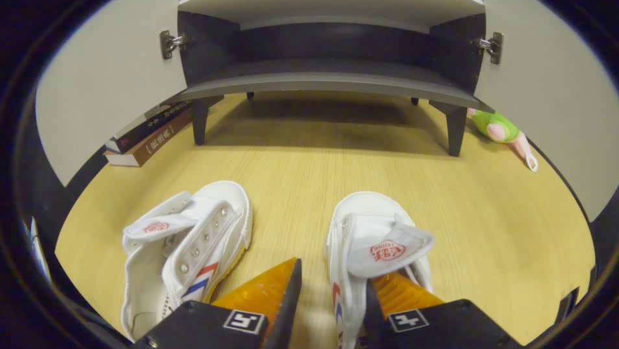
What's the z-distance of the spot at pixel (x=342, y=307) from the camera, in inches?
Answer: approx. 4.0 in
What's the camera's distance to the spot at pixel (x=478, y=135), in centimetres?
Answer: approx. 35.6 cm
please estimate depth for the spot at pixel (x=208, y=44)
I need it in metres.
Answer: approx. 0.289 m
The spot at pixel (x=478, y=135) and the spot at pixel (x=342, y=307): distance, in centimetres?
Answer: approx. 49.5 cm
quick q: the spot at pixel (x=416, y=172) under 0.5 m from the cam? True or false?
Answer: true
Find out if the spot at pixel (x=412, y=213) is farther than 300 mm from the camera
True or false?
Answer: false
